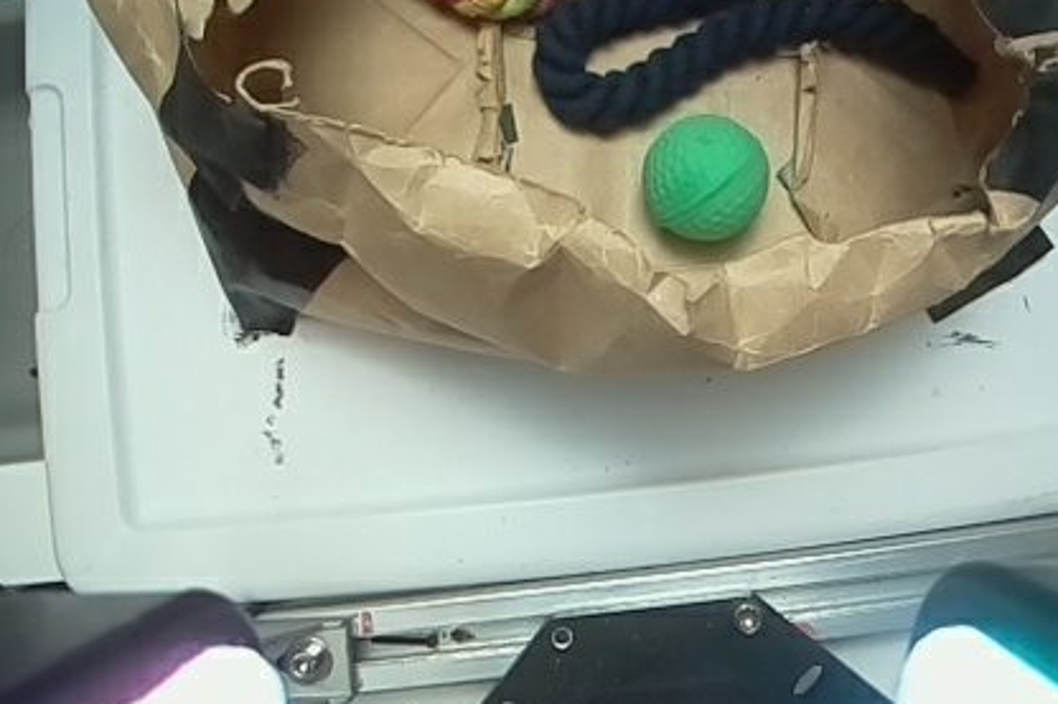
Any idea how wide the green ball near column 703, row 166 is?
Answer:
Just about 4.0 cm.
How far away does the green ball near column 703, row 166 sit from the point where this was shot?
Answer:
I'd estimate 26.7 cm.
